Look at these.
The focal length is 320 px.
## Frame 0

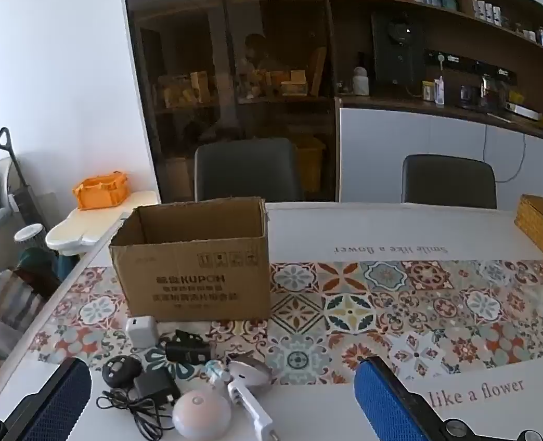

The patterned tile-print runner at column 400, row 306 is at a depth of 52 cm.
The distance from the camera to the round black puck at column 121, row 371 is 37 cm.
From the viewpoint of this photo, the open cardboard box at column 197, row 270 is 44 cm away.
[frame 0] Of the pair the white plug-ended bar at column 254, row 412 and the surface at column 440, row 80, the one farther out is the surface at column 440, row 80.
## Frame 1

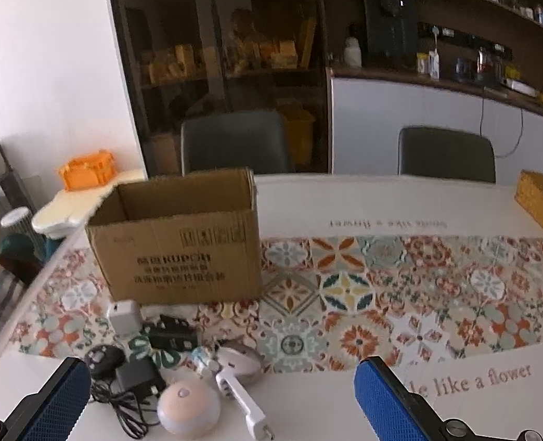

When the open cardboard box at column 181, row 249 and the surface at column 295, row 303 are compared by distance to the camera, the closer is the open cardboard box at column 181, row 249.
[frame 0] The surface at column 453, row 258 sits 65 cm from the camera.
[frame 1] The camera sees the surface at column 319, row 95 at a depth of 139 cm.
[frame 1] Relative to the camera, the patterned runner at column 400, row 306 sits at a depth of 45 cm.
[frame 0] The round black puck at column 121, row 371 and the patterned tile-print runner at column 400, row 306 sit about 46 cm from each other.
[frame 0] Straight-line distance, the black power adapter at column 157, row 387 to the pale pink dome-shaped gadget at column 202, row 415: 8 cm.
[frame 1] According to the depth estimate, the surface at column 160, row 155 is 149 cm from the camera.
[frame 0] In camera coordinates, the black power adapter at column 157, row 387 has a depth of 35 cm.
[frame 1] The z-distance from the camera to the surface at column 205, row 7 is 113 cm.
